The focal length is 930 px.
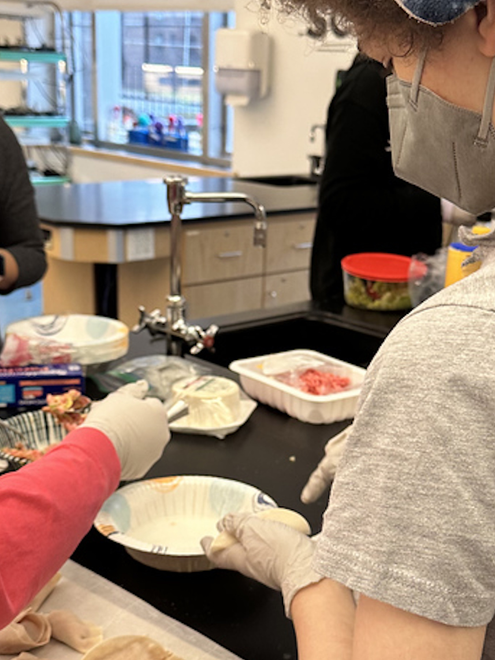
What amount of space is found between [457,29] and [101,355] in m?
1.27

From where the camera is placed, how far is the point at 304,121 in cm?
530

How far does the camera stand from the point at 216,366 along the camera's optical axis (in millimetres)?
1925

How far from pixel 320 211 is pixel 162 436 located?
149 centimetres

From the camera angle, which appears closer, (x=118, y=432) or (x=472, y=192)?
(x=472, y=192)

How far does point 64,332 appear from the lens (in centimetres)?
192

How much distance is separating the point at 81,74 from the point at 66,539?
7.03 m

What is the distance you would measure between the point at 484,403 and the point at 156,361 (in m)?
1.29

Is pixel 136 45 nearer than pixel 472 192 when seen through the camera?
No

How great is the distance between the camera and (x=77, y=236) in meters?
3.74

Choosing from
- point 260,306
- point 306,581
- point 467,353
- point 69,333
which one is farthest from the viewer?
point 260,306

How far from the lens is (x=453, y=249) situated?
1.97m

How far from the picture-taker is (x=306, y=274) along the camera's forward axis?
4747 millimetres

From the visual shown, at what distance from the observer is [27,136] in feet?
24.5

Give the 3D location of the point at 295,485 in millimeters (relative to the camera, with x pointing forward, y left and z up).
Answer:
(1407, -74, -238)

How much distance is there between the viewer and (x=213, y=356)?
82.5 inches

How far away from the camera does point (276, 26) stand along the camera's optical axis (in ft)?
17.5

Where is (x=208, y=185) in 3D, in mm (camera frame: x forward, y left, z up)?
(4987, 199, 760)

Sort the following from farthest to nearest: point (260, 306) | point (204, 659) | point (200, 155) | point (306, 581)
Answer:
point (200, 155)
point (260, 306)
point (204, 659)
point (306, 581)

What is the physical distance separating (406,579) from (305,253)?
13.4 feet

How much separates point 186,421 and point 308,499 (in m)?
0.37

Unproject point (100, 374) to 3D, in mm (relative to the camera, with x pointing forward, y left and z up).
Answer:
(1716, 267, -84)
